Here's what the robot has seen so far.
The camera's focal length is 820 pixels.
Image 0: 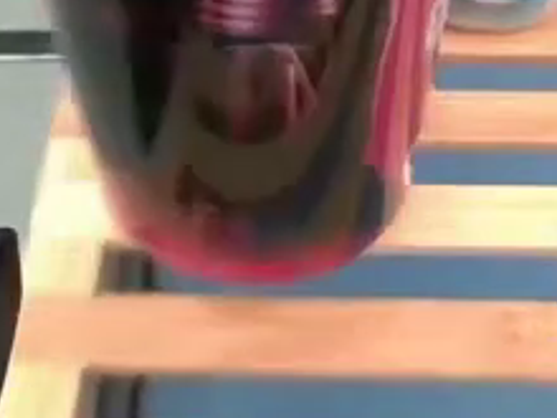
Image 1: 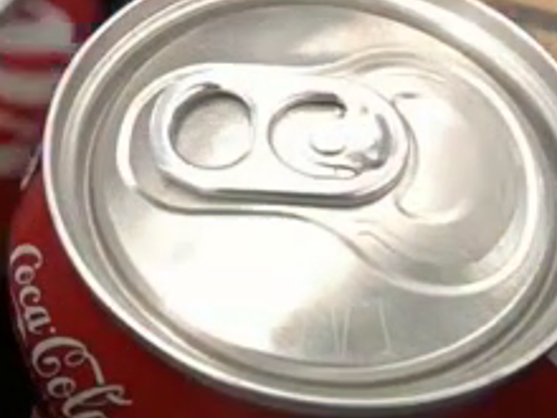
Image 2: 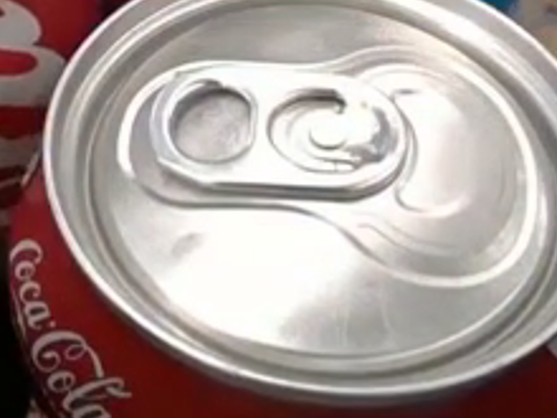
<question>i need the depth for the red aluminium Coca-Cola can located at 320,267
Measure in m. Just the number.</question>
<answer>0.078</answer>
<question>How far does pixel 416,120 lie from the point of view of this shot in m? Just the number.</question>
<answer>0.089</answer>
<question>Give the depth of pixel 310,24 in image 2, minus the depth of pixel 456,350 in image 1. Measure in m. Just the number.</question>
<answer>0.022</answer>
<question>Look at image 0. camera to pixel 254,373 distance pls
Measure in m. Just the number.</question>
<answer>0.174</answer>
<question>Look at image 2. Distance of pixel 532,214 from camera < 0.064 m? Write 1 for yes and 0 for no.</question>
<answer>0</answer>
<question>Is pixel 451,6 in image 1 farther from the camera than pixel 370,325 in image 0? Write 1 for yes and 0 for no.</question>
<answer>0</answer>
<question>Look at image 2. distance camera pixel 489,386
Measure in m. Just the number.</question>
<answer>0.078</answer>
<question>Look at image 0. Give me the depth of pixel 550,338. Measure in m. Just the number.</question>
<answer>0.177</answer>
